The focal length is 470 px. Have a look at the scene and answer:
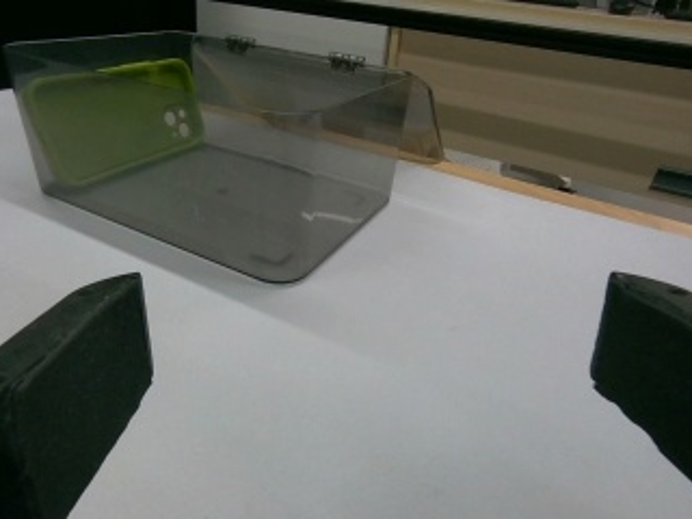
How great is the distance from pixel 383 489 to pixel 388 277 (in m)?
0.140

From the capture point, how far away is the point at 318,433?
0.186 m

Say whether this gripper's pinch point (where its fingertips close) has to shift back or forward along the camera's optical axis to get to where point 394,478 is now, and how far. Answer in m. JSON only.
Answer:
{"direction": "forward", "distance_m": 0.061}

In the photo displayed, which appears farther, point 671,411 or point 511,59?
point 511,59

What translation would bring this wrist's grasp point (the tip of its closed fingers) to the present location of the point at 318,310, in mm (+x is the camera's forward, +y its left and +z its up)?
(141, 20, -19)

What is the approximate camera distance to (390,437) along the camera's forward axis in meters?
0.189

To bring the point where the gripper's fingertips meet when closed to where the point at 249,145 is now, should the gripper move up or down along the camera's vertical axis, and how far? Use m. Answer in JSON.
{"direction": "up", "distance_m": 0.064}

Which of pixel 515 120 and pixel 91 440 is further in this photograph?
pixel 515 120

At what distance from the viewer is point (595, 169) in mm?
1343

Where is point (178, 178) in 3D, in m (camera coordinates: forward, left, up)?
(0.262, 0.095, 0.046)

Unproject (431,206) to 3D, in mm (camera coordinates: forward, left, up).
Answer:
(384, -69, 43)

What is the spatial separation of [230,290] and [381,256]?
10.3 cm

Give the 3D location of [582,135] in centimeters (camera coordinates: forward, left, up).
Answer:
(131.6, -65.3, 34.4)

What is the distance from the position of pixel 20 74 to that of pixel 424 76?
4.332ft

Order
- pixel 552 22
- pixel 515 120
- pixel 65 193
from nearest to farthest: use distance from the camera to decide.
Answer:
pixel 65 193 < pixel 552 22 < pixel 515 120

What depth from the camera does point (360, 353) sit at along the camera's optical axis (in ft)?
0.750

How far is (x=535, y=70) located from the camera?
1292 millimetres

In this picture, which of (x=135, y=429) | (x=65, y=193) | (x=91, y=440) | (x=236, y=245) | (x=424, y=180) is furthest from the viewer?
(x=424, y=180)

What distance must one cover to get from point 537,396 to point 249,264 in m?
0.162

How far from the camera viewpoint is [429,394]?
0.211 metres

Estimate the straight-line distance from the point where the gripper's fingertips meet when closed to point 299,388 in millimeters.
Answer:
108

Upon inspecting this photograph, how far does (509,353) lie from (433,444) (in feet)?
0.248

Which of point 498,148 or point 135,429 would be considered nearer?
point 135,429

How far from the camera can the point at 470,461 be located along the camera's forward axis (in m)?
0.183

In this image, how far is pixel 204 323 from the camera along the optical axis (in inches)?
9.22

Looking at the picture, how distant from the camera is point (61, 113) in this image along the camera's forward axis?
0.932 ft

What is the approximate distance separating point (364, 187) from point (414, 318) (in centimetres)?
10.1
